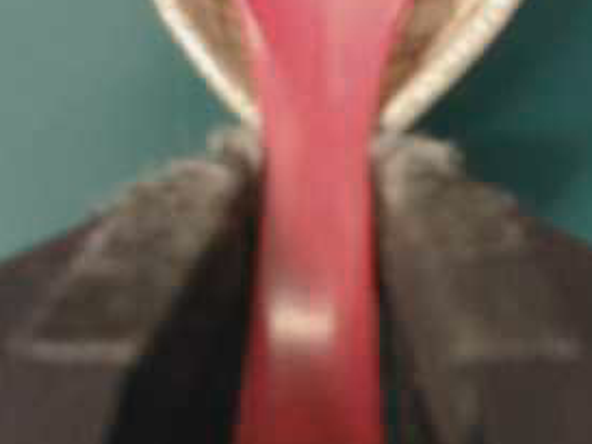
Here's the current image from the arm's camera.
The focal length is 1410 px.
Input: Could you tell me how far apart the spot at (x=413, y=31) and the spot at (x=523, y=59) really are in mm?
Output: 28 mm
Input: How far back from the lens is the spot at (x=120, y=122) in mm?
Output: 211 mm
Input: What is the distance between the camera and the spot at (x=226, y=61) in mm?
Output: 188 mm
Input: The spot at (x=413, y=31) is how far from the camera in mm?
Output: 194 mm
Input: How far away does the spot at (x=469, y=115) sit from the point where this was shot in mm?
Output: 209 mm
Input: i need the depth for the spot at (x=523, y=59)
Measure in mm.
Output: 214 mm
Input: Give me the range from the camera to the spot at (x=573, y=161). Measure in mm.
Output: 205 mm
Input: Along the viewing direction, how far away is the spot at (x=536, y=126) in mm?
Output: 208 mm
